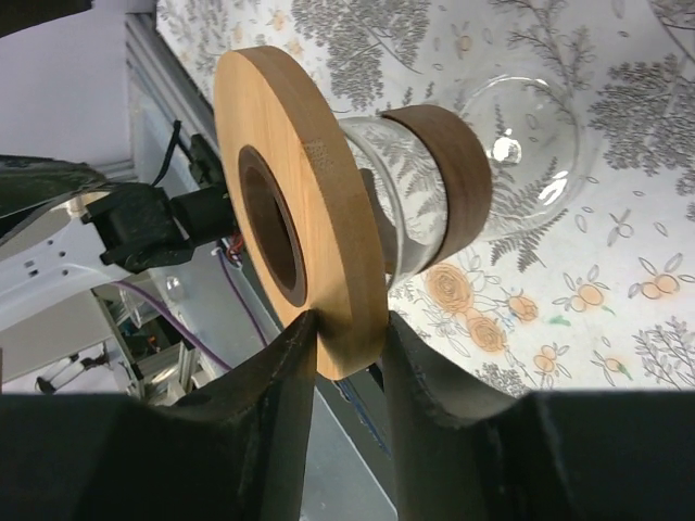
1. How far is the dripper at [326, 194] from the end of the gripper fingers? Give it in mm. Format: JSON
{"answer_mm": 55}
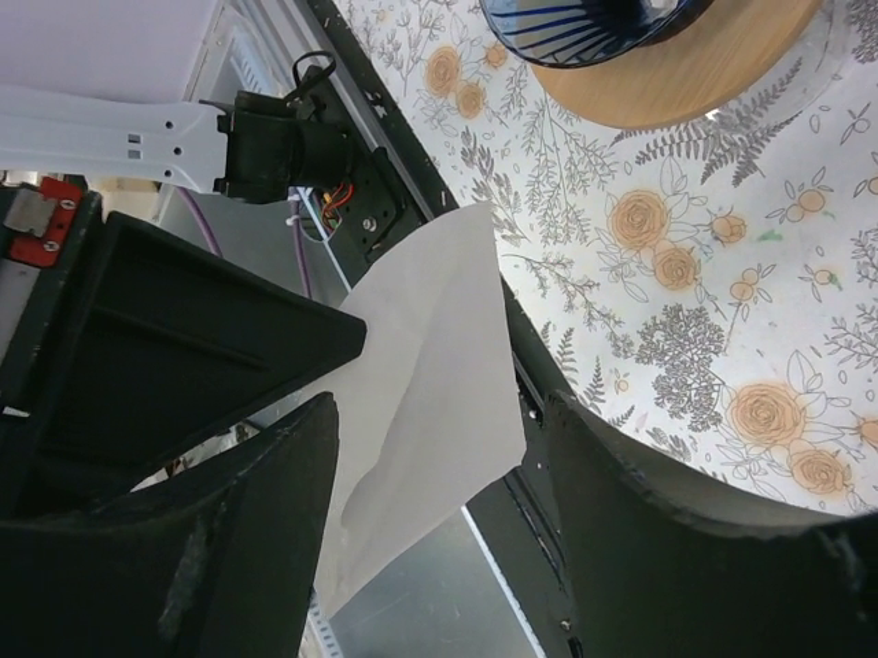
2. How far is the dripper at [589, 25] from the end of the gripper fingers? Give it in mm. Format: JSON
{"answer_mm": 164}
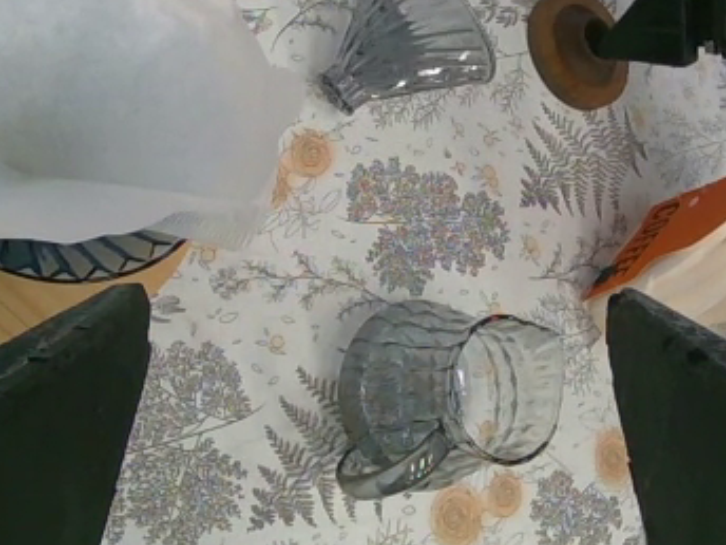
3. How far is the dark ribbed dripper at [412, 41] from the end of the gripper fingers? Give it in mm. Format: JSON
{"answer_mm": 377}
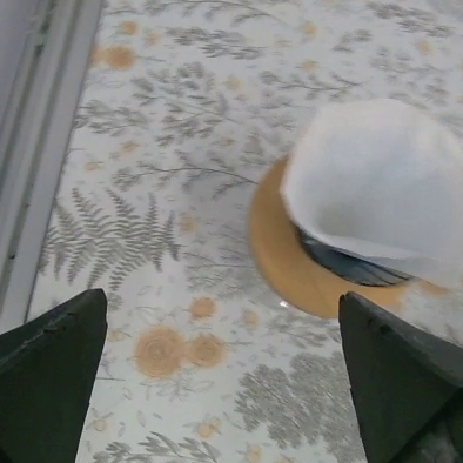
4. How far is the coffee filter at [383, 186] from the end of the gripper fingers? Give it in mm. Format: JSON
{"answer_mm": 165}
